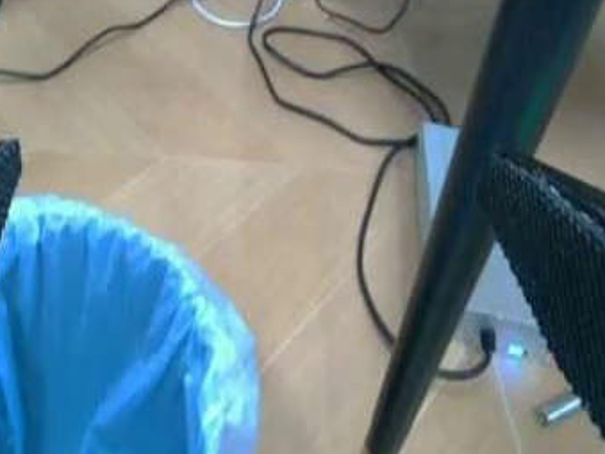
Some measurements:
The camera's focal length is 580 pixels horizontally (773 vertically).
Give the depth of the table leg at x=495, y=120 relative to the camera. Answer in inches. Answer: 13.7 in.
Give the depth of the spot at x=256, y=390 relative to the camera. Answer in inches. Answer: 14.5 in.
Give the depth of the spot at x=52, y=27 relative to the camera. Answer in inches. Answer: 36.7 in.
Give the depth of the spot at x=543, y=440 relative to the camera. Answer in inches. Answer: 25.8 in.
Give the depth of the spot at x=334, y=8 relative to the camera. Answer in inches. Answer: 42.4 in.
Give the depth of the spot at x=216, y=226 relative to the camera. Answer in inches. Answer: 29.3 in.
